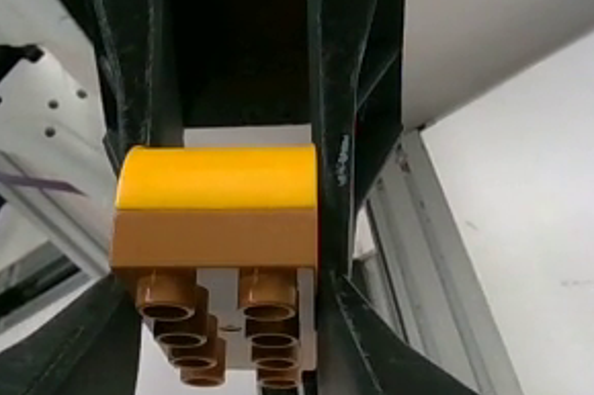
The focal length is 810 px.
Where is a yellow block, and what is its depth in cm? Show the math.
Pixel: (160, 177)
Endpoints: (121, 180), (316, 177)
Span in the image = √((316 − 121)² + (180 − 177)²) = 195 px
Physical span ≈ 3.1 cm
Depth = focal length × physical span / span in the image = 810 × 3.1 / 195 = 12.9 cm
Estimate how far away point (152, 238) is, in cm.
12.2
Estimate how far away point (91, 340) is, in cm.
10.7
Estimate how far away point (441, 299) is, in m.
0.618
